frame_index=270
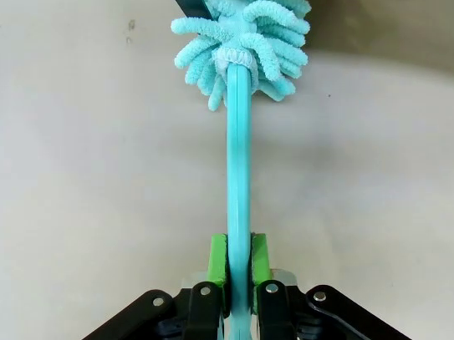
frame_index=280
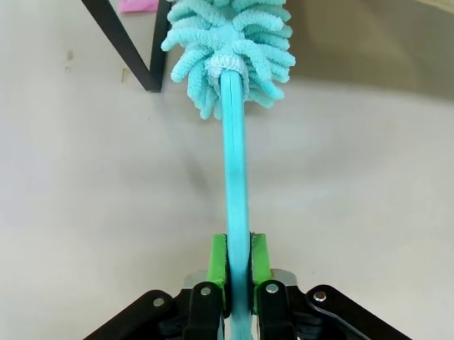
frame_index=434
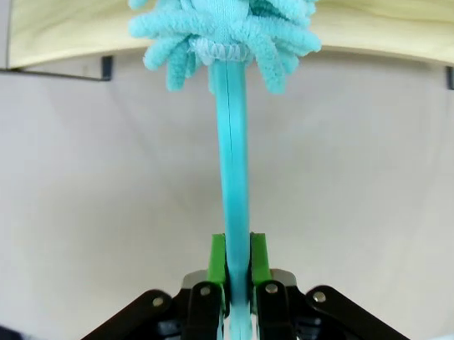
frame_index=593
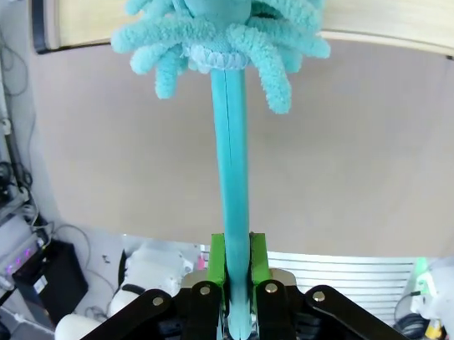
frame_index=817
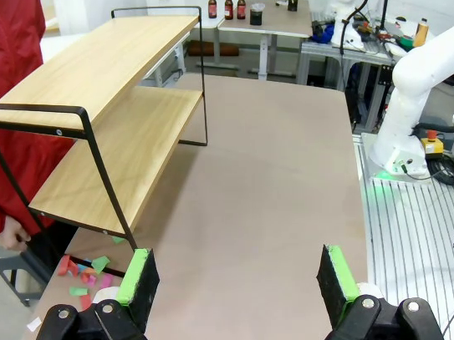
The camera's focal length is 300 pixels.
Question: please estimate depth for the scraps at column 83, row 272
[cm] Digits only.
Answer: 51.6

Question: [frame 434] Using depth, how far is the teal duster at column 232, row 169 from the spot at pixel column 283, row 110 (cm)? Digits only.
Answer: 20.3

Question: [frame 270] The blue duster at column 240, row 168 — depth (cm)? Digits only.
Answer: 12.9

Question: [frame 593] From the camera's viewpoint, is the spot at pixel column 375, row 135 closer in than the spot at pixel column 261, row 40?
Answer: No

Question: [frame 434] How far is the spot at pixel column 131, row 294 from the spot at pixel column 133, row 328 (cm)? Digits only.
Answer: 30.4

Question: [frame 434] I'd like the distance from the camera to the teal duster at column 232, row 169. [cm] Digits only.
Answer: 11.6

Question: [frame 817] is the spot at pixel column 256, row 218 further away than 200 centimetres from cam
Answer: No

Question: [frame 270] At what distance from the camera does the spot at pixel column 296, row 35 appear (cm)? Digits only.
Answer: 14.1

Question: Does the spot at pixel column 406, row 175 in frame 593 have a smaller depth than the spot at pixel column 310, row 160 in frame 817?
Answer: Yes

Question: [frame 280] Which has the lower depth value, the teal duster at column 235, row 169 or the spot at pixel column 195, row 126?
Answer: teal duster at column 235, row 169

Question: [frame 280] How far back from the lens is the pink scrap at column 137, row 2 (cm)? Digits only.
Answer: 23.5

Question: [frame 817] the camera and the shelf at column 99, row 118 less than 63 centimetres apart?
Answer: Yes

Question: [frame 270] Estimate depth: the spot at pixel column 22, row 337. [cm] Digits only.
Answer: 24.5

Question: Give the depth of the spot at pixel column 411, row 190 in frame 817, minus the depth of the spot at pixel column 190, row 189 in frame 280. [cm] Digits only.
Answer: 62.6

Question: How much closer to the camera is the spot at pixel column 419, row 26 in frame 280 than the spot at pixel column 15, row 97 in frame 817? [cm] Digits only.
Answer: 9.2

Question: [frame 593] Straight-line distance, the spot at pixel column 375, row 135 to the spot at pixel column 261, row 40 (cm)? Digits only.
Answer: 42.4

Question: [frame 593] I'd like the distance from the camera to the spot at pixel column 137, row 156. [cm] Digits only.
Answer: 55.8

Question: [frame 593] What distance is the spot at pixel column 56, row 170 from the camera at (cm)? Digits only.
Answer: 61.9

